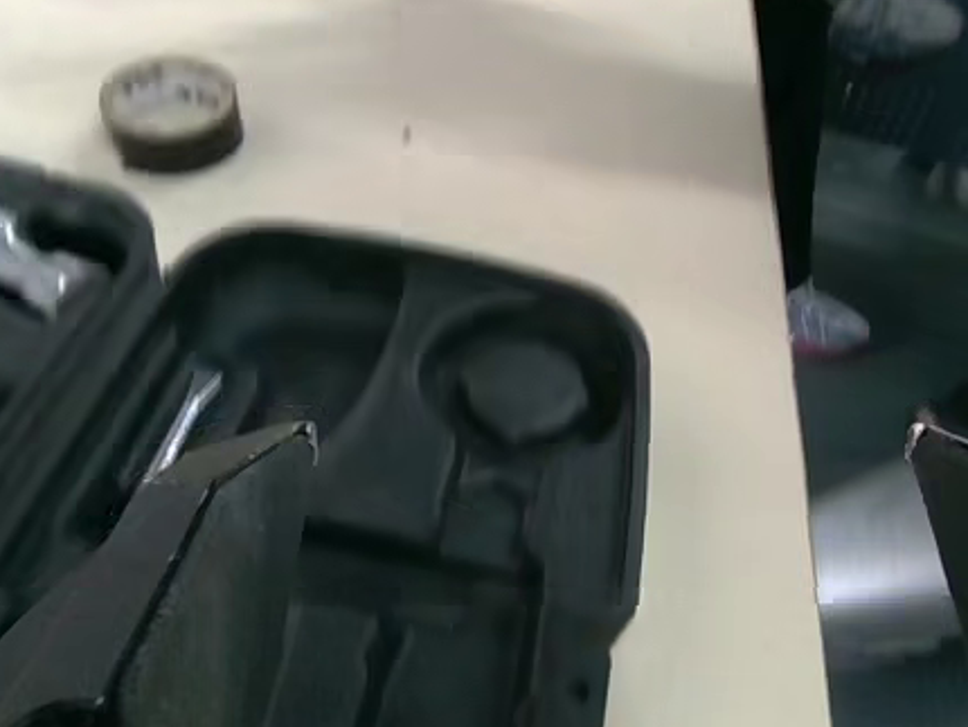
Q1. Compared with the left side of the image, does the right side show less or more of the tape measure?
(A) more
(B) less
A1. (B)

Q2. Would a gripper nudging the tape measure straight to the image's vertical midline push it right or left?
(A) right
(B) left
A2. (A)

